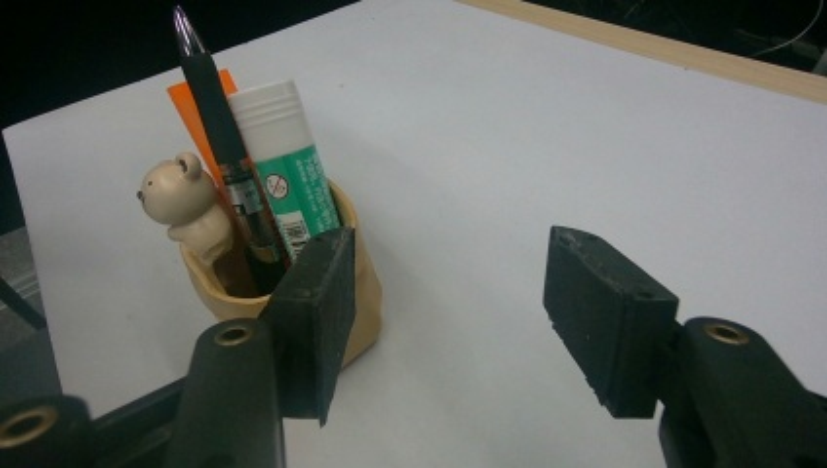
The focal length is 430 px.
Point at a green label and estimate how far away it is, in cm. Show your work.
Pixel: (289, 166)
Endpoints: (272, 212), (328, 190)
Span in pixels = √((328 − 272)² + (212 − 190)²) = 60 px
Physical span ≈ 2.4 cm
Depth = focal length × physical span / span in pixels = 430 × 2.4 / 60 = 17.2 cm
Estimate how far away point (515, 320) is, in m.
0.213
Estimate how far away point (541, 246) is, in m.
0.245
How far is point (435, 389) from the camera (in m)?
0.193
